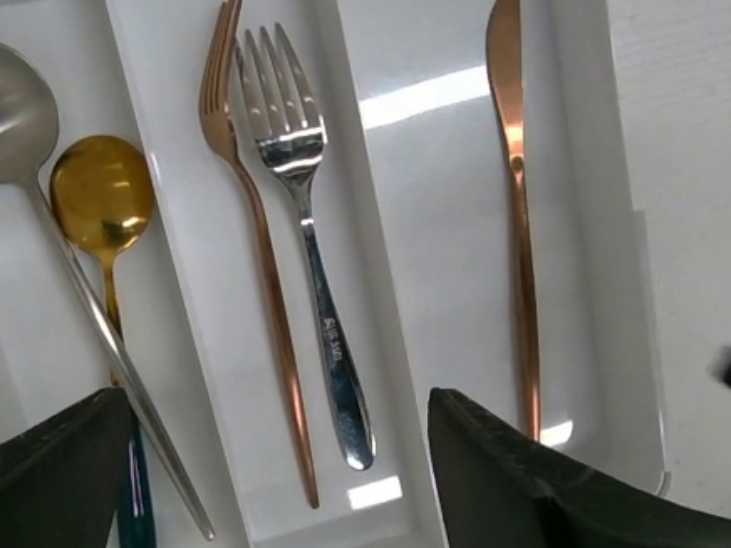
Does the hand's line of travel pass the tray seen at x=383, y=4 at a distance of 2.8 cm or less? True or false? false
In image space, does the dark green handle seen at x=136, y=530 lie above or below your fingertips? below
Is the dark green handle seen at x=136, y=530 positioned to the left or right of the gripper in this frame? left
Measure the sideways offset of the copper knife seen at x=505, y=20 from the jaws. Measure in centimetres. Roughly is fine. right by 9 cm
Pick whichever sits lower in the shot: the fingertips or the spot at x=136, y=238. the fingertips
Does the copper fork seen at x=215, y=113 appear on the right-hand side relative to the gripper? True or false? false
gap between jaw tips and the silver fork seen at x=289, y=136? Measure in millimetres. approximately 140 mm
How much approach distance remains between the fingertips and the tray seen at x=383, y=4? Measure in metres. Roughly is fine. approximately 0.19 m
